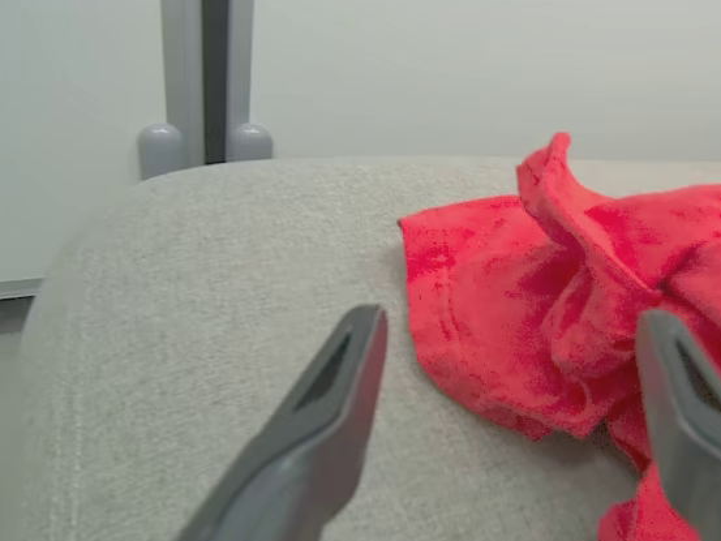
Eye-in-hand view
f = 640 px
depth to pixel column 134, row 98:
634 mm
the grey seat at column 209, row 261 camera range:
295 mm
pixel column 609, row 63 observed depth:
748 mm
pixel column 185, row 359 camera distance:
245 mm
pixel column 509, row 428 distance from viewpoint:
203 mm
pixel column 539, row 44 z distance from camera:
710 mm
